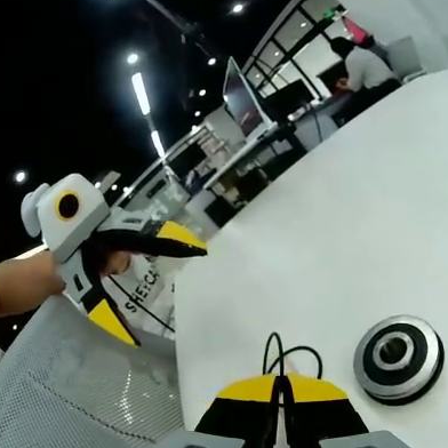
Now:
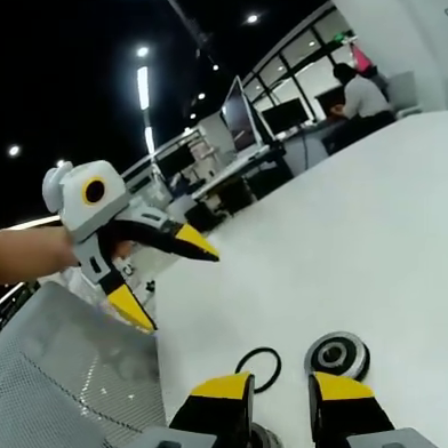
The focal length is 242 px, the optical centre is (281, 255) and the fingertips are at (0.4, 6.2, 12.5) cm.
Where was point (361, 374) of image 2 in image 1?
[434, 376]
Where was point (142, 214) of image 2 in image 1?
[123, 220]
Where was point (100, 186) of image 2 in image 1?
[72, 200]
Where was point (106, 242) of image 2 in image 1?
[93, 257]
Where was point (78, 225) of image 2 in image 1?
[58, 244]
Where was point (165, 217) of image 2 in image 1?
[147, 218]
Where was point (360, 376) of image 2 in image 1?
[433, 378]
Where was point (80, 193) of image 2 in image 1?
[53, 211]
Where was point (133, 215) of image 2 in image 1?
[114, 223]
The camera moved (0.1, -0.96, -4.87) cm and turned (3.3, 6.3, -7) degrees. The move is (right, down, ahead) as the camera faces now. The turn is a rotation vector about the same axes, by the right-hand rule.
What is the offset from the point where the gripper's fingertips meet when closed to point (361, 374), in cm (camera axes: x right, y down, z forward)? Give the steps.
Match in image 1: (434, 376)
Lens distortion: too large to triangulate
Depth: about 13.3 cm
Right of the camera: about 5.0 cm
Down from the camera: about 7.5 cm
From the fingertips = (right, down, depth) - fingertips = (5.0, 7.5, 13.3) - (0.4, 6.2, 12.5) = (4.6, 1.3, 0.8) cm
Would the fingertips close on that exact spot? maybe
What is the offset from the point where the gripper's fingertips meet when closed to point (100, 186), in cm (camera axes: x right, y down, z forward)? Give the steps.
Match in image 1: (72, 200)
Lens distortion: too large to triangulate
Depth: about 18.3 cm
Right of the camera: about -17.9 cm
Down from the camera: about -6.8 cm
From the fingertips = (right, down, depth) - fingertips = (-17.9, -6.8, 18.3) - (0.4, 6.2, 12.5) = (-18.3, -13.0, 5.8) cm
Would the fingertips close on that exact spot? no
